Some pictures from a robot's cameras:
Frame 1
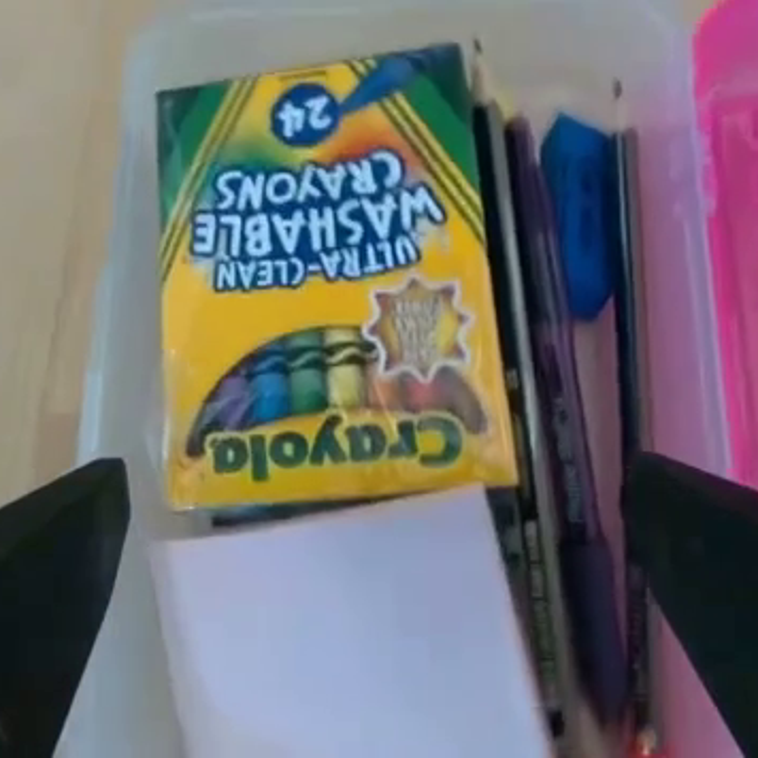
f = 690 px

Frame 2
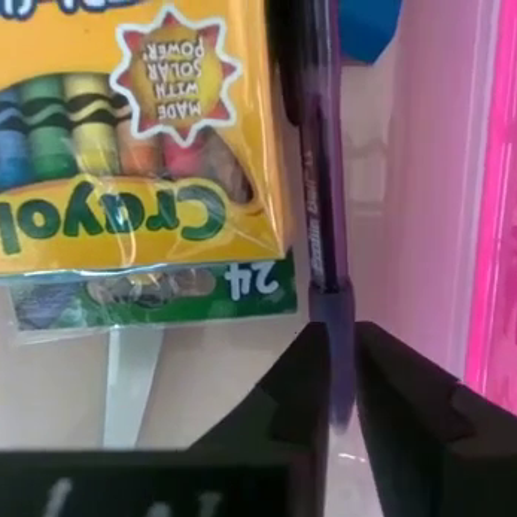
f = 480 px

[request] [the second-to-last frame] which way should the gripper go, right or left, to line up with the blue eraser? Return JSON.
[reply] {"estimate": "right"}
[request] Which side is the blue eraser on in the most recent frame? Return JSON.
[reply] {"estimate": "right"}
